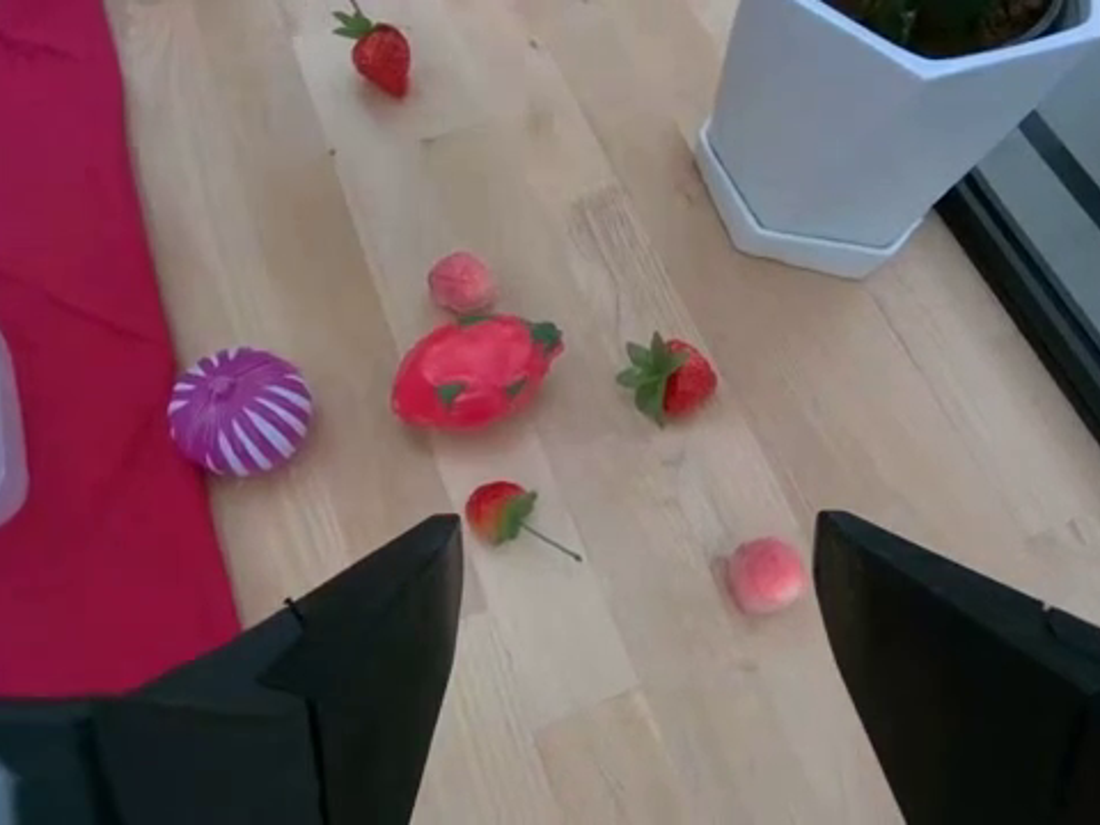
Would a block dropped immediately to the image-right of the purple-white striped ball crowd the space between the purple-white striped ball and the red fruit at (x=473, y=370)? yes
Going sideways from the left border of the picture to the purple-white striped ball, would the path cross the strawberry at (x=670, y=379)'s horizontal position? no
Suppose the robot picks up the red fruit at (x=473, y=370), then the strawberry at (x=670, y=379). Which way does its hand move between the picks, left or right? right
